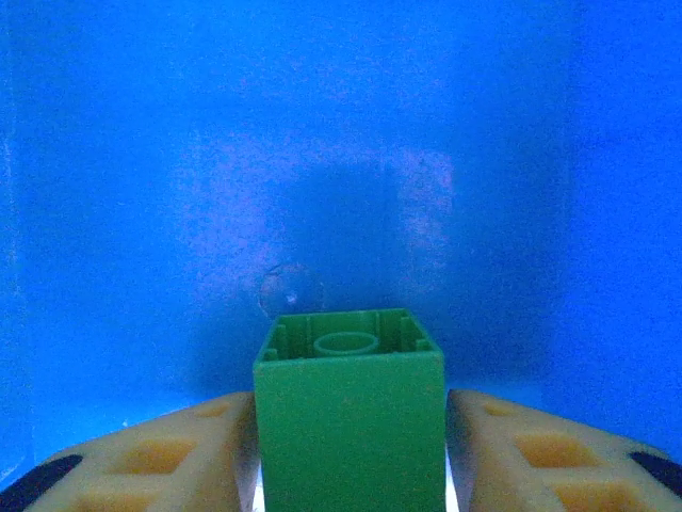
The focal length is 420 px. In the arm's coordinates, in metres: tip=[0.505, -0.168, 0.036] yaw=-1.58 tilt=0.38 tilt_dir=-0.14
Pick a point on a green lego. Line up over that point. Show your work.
Green lego: at (348, 426)
Going straight down, the gripper lands at: (352, 414)
Gap right in the picture ~ -0.002 m
Gap up in the picture ~ 0.008 m (as if seen from straight overhead; perspective puts the point's pixel below the landing spot)
Picture right, in the arm's axes = (cos(yaw), sin(yaw)) = (cos(-1.58), sin(-1.58)) = (-0.009, -1.000)
Picture up, in the arm's axes = (-sin(yaw), cos(yaw)) = (1.000, -0.009)
Move = gap right * picture right + gap up * picture up = -0.002 * (-0.009, -1.000) + 0.008 * (1.000, -0.009) = (0.008, 0.002) m
Target = tip + move = (0.505, -0.168) + (0.008, 0.002) = (0.513, -0.166) m
Distance to move = sqrt(0.008**2 + 0.002**2) = 0.008 m
Lined up before the move (within 0.02 m)? 0.008 < 0.02, so yes
